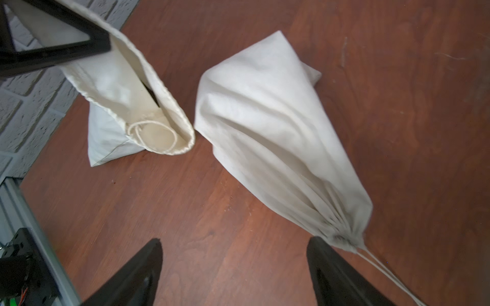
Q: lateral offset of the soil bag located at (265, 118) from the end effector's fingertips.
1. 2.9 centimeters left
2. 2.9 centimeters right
2
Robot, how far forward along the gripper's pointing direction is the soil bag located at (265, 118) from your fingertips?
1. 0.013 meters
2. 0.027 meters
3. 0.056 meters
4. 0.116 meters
4
